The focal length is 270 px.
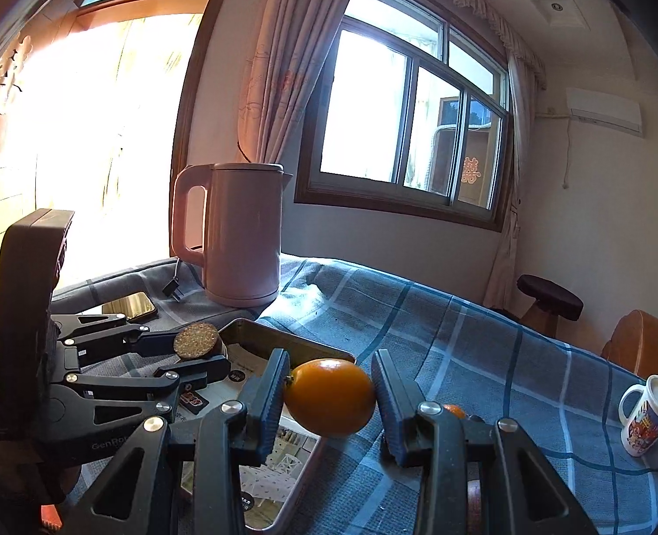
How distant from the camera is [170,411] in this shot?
97 millimetres

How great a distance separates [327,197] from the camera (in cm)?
123.1

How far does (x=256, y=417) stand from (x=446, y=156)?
6.333 ft

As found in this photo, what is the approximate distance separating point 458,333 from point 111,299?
0.562 m

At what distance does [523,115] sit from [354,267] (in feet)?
7.286

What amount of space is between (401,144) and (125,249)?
4.972ft

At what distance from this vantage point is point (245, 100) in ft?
2.871

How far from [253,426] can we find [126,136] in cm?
126.7

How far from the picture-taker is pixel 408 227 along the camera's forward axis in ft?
4.958

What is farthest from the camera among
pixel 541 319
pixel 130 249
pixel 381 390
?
pixel 541 319

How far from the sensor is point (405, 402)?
7.7 cm

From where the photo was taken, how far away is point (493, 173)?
6.056 feet

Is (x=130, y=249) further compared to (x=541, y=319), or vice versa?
(x=541, y=319)

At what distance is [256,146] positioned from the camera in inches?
36.86

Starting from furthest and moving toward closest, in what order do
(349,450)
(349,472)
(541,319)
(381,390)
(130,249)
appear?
(541,319), (130,249), (349,450), (349,472), (381,390)

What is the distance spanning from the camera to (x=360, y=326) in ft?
1.298

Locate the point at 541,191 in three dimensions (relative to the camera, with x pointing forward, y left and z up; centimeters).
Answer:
(177.7, -189.9, 72.9)

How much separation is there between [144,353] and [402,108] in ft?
5.352

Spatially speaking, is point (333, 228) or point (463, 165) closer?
point (333, 228)

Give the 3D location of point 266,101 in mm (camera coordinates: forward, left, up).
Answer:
(869, 238, 641)

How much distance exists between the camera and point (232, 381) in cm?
25.5

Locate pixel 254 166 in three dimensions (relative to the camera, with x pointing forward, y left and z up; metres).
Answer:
(0.360, 0.107, 0.147)

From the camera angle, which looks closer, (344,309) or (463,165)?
(344,309)
